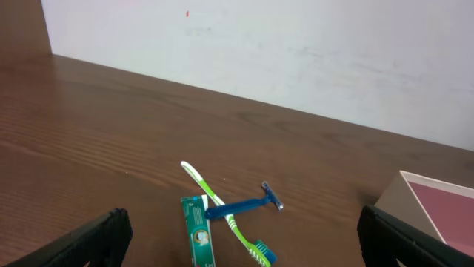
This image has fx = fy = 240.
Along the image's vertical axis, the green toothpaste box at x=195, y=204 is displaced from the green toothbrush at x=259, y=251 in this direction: up.
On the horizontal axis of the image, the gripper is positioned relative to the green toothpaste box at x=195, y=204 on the right.
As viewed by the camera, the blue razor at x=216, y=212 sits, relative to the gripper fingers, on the left.
